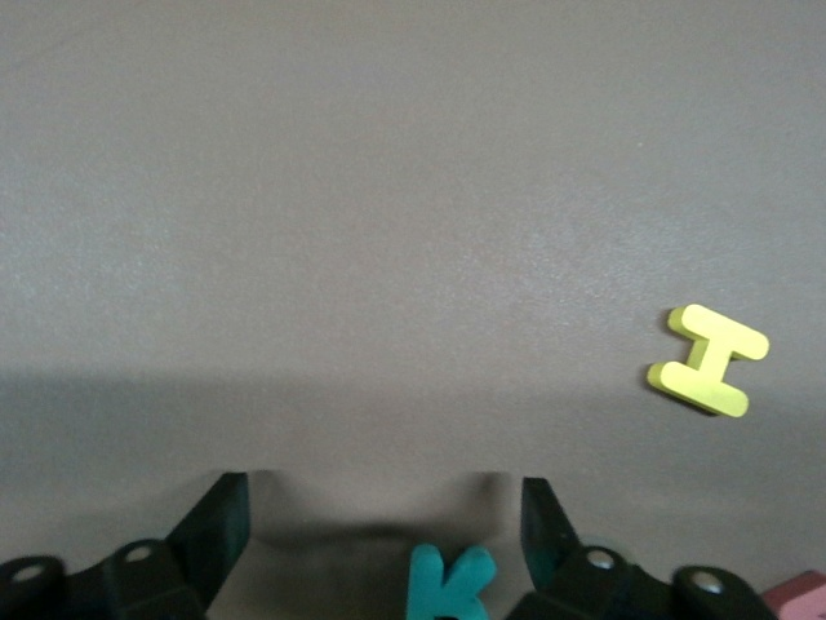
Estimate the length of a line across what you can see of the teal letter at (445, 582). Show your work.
True size ≈ 2.3 cm
Edges: (410, 582), (487, 584)
Size in pixels = √((487 - 410)² + (584 - 582)²) = 77 px
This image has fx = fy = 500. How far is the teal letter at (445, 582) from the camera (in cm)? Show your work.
Depth = focal length × true size / size in pixels = 500 × 2.3 / 77 = 14.9 cm
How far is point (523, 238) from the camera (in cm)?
16.5
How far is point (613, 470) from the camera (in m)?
0.164
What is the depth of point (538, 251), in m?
0.165
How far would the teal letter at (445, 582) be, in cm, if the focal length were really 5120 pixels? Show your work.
Depth = focal length × true size / size in pixels = 5120 × 2.3 / 77 = 152.9 cm
